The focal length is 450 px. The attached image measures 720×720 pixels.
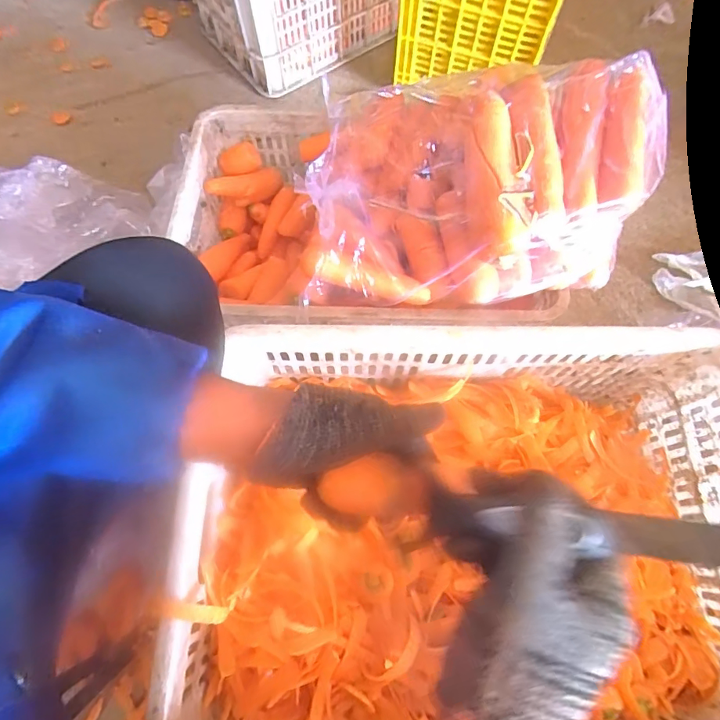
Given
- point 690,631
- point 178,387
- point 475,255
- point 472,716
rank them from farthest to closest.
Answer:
point 690,631 > point 475,255 > point 178,387 > point 472,716

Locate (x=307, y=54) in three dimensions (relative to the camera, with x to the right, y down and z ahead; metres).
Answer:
(-0.124, -0.715, 1.065)

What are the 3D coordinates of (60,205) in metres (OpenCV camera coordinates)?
(-0.524, -0.270, 0.796)

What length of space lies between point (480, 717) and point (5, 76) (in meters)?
1.55

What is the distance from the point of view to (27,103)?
3.584ft

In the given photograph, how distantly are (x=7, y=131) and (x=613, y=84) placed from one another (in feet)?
4.18

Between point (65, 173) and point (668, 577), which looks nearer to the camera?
point (668, 577)

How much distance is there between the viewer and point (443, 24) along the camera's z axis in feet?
3.05

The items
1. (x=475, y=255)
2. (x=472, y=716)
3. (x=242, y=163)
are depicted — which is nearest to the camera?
(x=472, y=716)

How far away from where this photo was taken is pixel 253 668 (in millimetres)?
460

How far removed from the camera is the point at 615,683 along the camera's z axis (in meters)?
0.47

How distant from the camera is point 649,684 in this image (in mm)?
479

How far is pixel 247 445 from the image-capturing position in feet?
0.94

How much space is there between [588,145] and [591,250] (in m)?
0.11

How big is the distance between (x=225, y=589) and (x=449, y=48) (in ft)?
3.53

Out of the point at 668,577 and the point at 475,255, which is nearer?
the point at 475,255

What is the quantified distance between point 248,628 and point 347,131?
1.903ft

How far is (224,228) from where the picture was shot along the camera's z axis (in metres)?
0.73

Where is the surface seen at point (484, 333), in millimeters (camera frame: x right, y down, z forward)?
(139, -30, 508)

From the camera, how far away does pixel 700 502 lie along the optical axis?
57.5 cm

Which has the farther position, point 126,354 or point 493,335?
point 493,335

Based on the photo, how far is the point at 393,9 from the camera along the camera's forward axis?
43.49 inches

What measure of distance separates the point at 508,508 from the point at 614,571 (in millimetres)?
58
